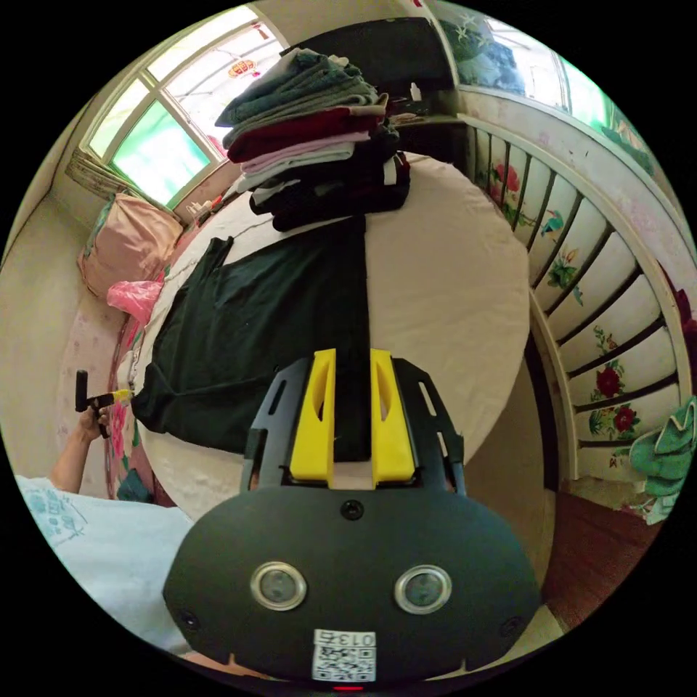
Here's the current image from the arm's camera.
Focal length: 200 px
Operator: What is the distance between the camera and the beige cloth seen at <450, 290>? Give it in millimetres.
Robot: approximately 246 mm
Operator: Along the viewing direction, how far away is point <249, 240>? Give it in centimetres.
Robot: approximately 46.9 cm
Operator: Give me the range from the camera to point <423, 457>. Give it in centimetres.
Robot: approximately 6.4 cm
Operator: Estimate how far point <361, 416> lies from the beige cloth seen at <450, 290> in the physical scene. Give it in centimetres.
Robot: approximately 20.0 cm
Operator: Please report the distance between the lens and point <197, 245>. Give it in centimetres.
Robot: approximately 64.2 cm
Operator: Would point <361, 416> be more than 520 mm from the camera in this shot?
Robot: no
